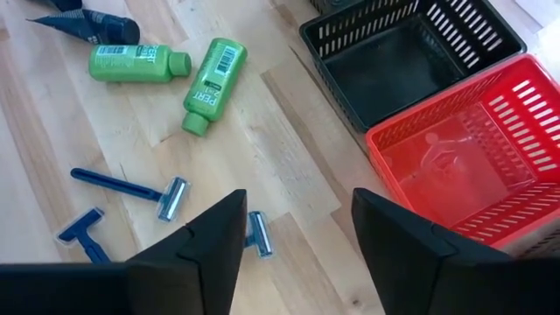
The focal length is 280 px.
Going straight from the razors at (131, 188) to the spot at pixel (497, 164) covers 0.339m.
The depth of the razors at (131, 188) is 0.266m.
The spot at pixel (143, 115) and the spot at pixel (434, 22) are 0.312m apart.
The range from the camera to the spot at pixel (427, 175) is 0.260m.
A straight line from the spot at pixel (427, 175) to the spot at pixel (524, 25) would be 0.196m long.
